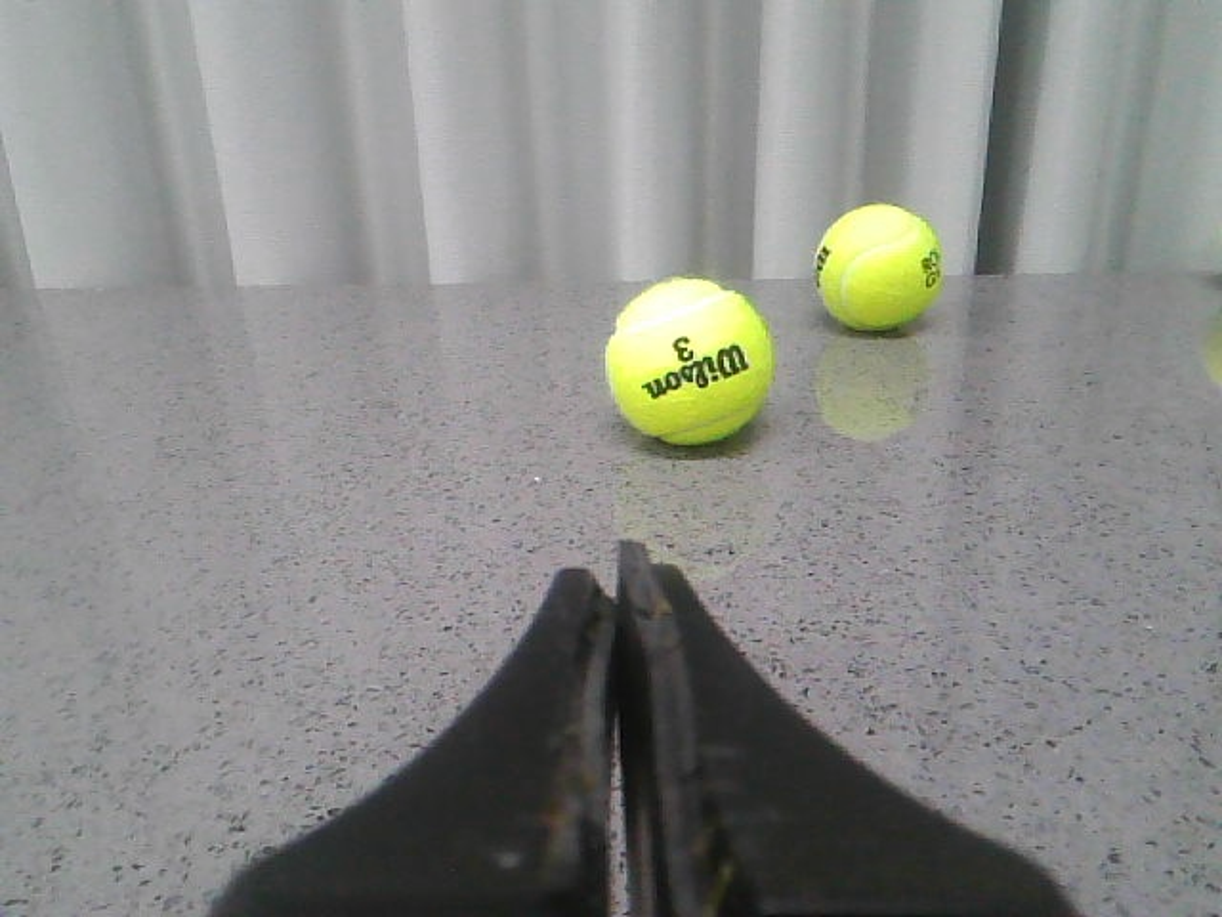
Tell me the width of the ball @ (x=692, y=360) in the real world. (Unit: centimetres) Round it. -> approx. 7cm
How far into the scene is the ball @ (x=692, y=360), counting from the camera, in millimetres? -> approx. 374mm
